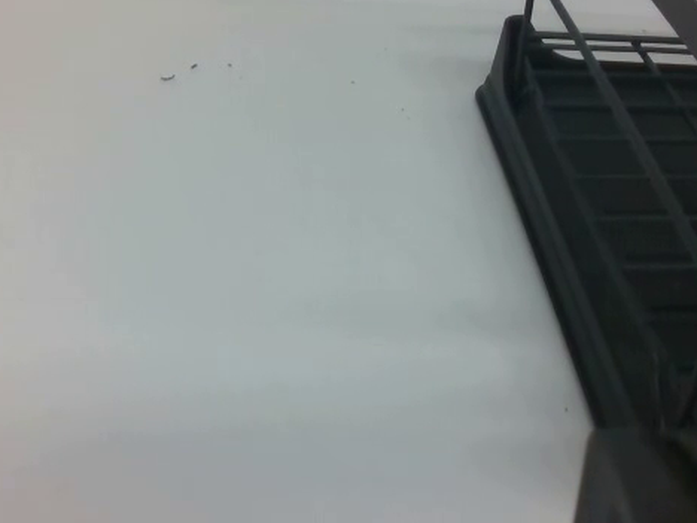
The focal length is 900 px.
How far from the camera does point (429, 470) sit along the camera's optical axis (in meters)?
0.292

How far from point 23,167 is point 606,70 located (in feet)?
0.995

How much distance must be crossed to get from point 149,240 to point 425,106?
0.585ft

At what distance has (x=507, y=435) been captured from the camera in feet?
1.004

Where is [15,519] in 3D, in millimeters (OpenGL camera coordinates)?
(-99, -77, -265)

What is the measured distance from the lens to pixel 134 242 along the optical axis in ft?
1.214

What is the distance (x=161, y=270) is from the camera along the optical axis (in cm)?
35.8

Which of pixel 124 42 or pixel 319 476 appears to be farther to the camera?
pixel 124 42

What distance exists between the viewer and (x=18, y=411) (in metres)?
0.296

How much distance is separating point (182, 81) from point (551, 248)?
221 millimetres

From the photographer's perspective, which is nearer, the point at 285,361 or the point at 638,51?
the point at 285,361

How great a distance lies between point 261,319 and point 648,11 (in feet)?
1.211

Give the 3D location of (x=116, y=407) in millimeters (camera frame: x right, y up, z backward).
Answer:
(-78, -49, -301)

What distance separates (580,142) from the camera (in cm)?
44.1

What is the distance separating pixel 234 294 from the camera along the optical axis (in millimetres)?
350

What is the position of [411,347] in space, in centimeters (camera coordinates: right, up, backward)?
(2.3, -3.2, -33.5)

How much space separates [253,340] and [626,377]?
0.430 ft

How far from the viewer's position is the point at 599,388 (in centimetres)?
31.8

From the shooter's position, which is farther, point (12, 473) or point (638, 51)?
point (638, 51)

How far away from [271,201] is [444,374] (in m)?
0.122

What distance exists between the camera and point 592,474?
109 mm
